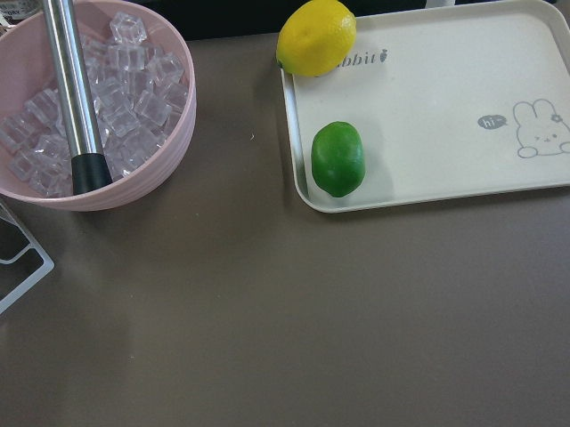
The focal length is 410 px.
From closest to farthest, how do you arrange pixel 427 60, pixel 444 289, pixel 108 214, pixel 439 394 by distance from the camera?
pixel 439 394, pixel 444 289, pixel 108 214, pixel 427 60

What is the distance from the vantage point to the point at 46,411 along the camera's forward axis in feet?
1.13

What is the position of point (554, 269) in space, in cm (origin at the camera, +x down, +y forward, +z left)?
(4.7, 36.1, -23.5)

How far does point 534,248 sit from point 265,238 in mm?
241

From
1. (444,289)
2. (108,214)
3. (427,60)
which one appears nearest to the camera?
(444,289)

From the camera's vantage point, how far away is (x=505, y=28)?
1.472 feet

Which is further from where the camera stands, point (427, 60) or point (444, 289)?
point (427, 60)

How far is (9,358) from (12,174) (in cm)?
16.0

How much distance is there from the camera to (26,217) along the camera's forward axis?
0.41 m

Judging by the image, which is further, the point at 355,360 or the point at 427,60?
the point at 427,60

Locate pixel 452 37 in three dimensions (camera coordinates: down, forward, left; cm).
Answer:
(-19.3, 44.7, -18.1)

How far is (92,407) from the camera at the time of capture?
343 millimetres

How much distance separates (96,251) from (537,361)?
1.300 feet

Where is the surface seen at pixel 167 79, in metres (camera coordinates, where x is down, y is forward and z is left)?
(-0.122, 0.371, 0.105)

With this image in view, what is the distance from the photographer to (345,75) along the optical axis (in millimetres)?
439

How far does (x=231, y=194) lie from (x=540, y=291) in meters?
0.29

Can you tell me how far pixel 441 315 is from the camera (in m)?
0.35

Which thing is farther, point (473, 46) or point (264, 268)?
point (473, 46)

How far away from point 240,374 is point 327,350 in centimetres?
7.5

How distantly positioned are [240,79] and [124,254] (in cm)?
21.8

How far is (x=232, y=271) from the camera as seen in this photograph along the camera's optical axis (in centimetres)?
37.6

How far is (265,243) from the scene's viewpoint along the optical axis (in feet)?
1.26

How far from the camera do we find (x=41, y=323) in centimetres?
36.9
